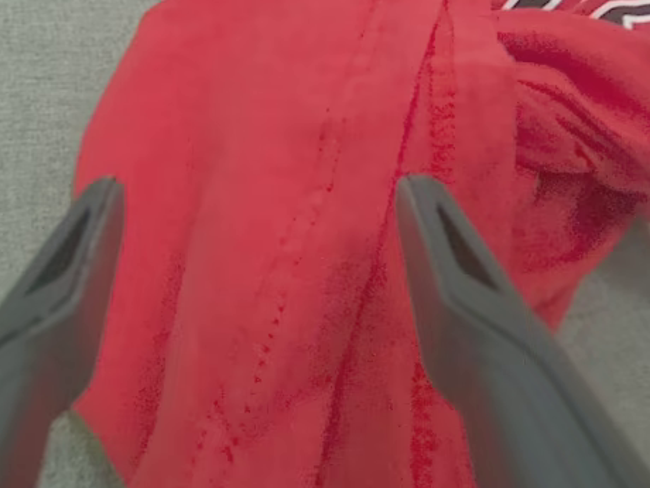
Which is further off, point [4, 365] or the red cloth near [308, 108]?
the red cloth near [308, 108]
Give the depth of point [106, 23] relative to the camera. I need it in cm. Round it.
23 cm
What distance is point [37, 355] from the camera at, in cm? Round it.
8 cm
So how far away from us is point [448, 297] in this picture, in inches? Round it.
3 in
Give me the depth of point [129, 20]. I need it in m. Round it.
0.23 m
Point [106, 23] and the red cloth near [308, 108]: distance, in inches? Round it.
4 in
